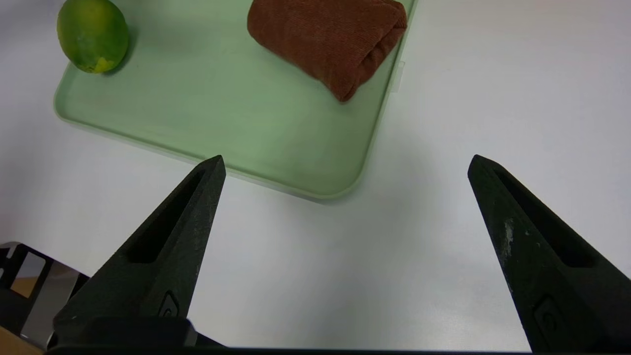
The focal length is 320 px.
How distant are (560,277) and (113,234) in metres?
0.367

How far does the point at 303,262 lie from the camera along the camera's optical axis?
0.269 meters

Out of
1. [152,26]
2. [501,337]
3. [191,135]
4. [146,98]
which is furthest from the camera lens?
[152,26]

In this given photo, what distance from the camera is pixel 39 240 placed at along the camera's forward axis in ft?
1.139

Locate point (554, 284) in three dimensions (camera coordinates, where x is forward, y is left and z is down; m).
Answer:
(0.071, -0.053, 0.024)

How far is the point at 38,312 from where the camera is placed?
1.487 feet

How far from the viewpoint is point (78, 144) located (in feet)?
1.194

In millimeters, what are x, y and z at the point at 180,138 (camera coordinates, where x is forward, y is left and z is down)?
(327, 141, -42)

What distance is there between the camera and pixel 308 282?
264mm

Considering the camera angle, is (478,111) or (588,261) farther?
(478,111)

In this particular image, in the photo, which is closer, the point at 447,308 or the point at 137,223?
the point at 447,308

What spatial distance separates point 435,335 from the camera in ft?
0.762

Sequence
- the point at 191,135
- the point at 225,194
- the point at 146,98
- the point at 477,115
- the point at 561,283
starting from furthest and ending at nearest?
the point at 146,98, the point at 191,135, the point at 225,194, the point at 477,115, the point at 561,283

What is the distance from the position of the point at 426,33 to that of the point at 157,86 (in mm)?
283

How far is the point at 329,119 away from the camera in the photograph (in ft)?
0.949

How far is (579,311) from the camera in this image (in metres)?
0.064

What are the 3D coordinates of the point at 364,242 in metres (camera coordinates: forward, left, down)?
(0.260, -0.037, 0.051)

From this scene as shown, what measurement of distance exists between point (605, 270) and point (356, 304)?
200mm

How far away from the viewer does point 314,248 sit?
0.269 metres

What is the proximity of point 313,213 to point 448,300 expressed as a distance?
0.123 m

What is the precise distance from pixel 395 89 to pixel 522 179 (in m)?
0.125

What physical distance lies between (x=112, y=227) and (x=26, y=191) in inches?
5.48
